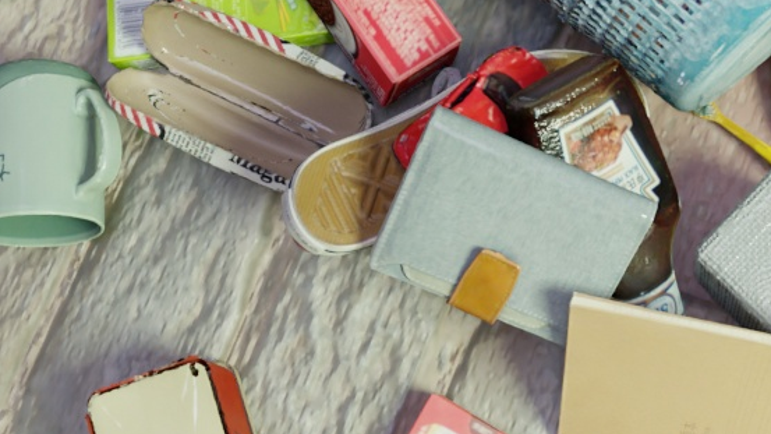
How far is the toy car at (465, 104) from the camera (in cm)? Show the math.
Edges: (404, 167), (534, 55)
True size ≈ 9.8 cm
Apparent size = √((534 − 404)² + (167 − 55)²) = 172 px
Focal length ≈ 1280 px
Distance = focal length × true size ÷ apparent size = 1280 × 9.8 ÷ 172 = 72.9 cm
